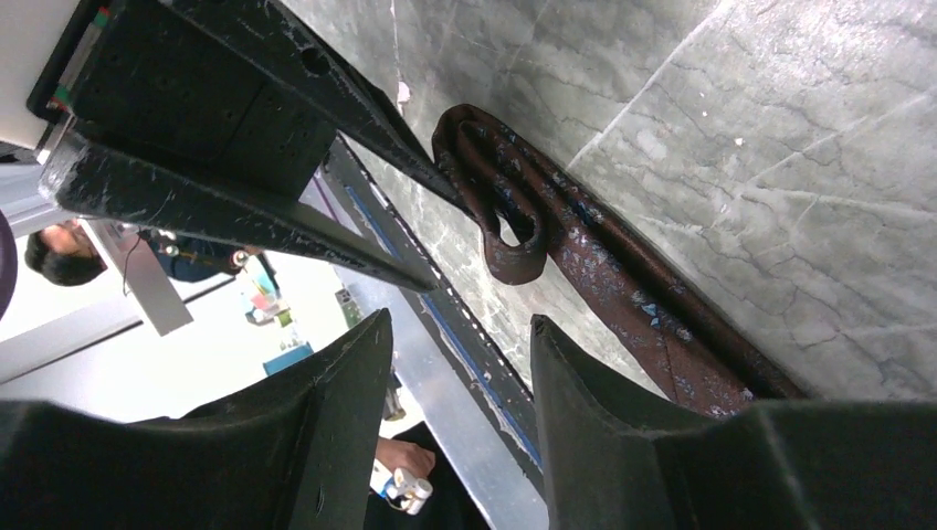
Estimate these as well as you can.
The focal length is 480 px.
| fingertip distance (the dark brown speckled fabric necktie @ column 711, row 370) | 7 cm |
